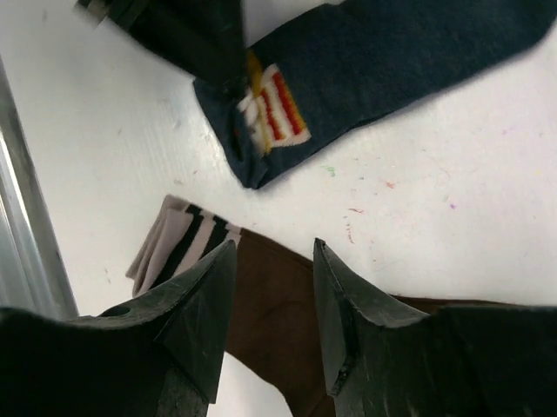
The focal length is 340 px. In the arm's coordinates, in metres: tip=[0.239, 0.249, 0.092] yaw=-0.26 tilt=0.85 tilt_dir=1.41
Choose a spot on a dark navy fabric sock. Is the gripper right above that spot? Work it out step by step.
Dark navy fabric sock: pixel (346, 64)
Going straight down, the gripper lands at: (294, 229)
Gap right in the image ≈ 0.034 m
Gap up in the image ≈ 0.104 m
Image right, in the arm's axes = (cos(yaw), sin(yaw)) = (cos(-0.26), sin(-0.26)) = (0.966, -0.257)
Image up, in the arm's axes = (-sin(yaw), cos(yaw)) = (0.257, 0.966)
Move = gap right × image right + gap up × image up = 0.034 × (0.966, -0.257) + 0.104 × (0.257, 0.966) = (0.060, 0.092) m
Goal = tip + move = (0.239, 0.249) + (0.060, 0.092) = (0.299, 0.341) m
Length of the move = √(0.060² + 0.092²) = 0.110 m
Lined up (within 0.02 m)? 0.110 ≥ 0.02, so no
